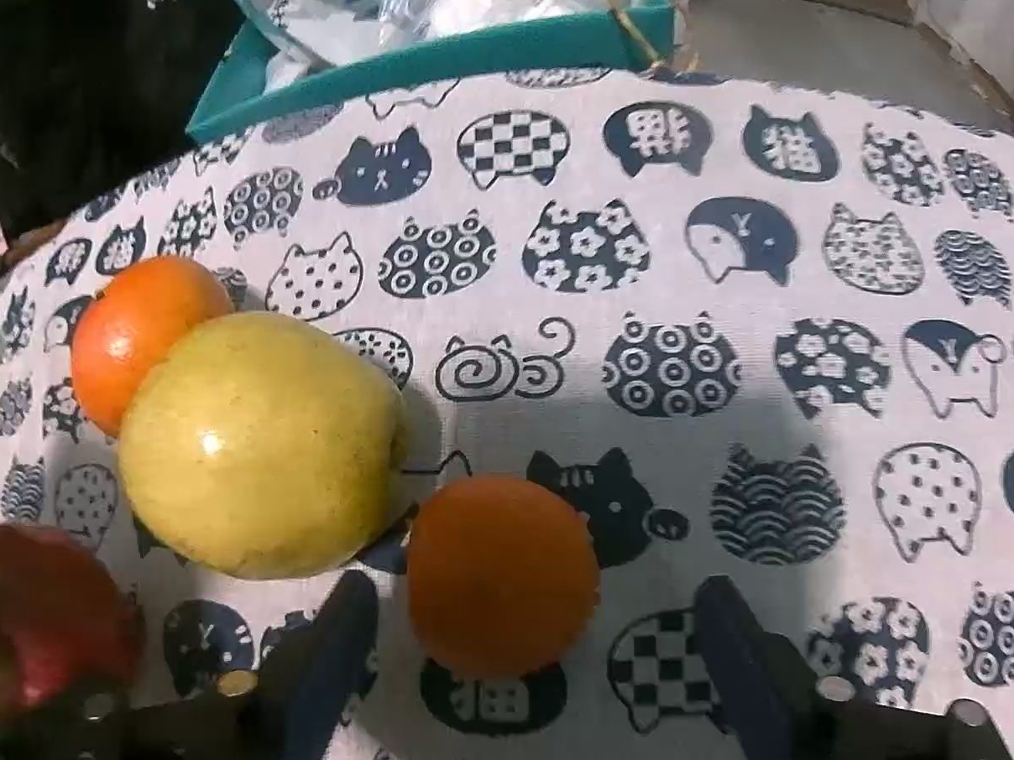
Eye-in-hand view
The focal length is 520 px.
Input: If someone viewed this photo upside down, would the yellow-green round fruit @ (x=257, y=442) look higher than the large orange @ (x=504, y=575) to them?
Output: No
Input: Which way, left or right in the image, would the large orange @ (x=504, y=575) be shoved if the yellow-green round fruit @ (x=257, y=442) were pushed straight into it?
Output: Right
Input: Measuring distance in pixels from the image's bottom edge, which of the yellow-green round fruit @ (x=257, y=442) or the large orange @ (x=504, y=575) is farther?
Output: The yellow-green round fruit
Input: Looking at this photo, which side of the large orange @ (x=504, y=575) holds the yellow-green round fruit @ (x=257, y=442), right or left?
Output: Left
